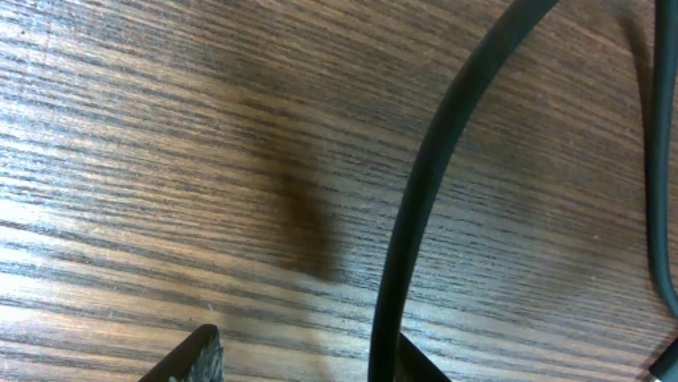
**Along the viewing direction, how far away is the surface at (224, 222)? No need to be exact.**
9 cm

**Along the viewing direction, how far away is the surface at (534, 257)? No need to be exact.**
12 cm

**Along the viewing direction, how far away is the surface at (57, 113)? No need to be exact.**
7 cm

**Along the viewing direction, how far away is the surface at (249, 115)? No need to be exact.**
8 cm

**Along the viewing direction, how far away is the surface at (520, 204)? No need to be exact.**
11 cm

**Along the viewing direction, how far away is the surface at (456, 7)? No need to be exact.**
9 cm

